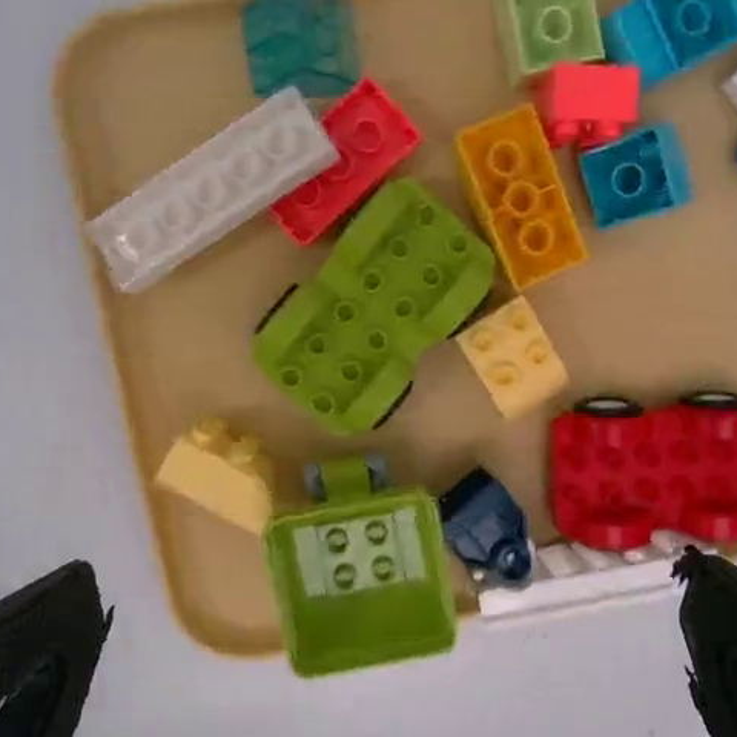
Question: From the camera's view, which way, left or right, would the pale yellow block seen at (508,349) need to slide to meet the gripper?
[1] left [2] right
Answer: [1] left

Question: For the tan tray seen at (703,292) to come early in a sideways sweep across the picture, which side should the sweep start on, right or left?
[1] right [2] left
Answer: [1] right

